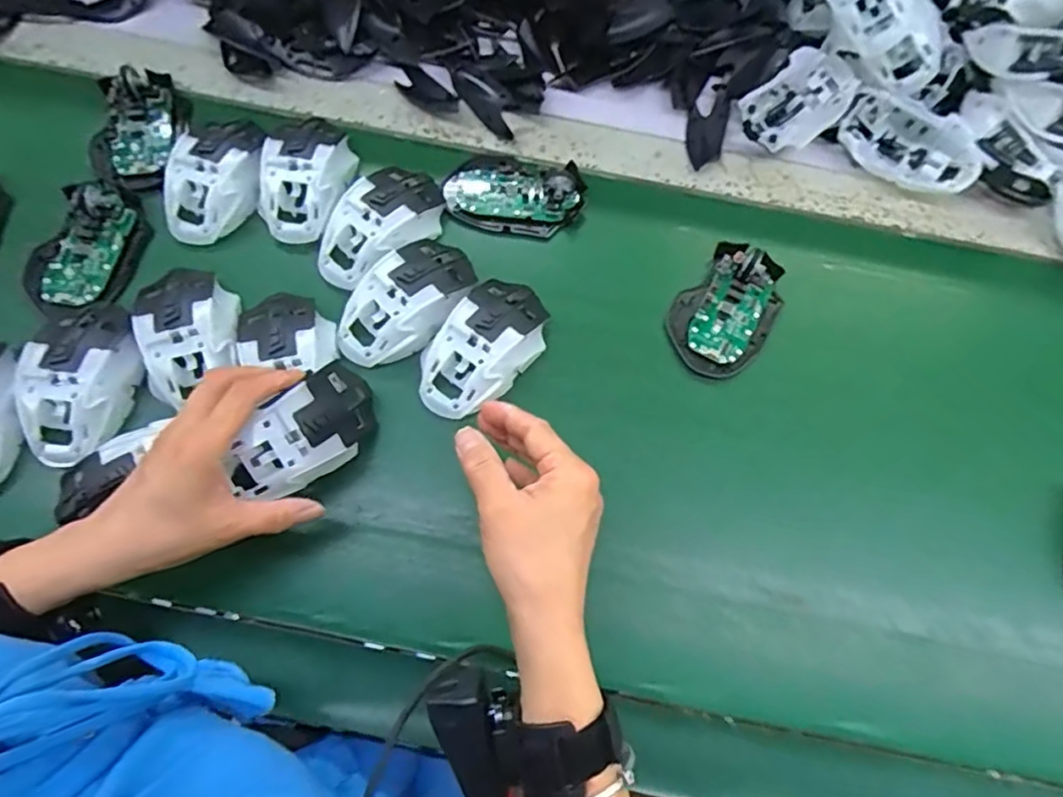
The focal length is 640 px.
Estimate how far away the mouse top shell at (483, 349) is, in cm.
47.5
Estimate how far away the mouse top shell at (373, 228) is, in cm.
50.5
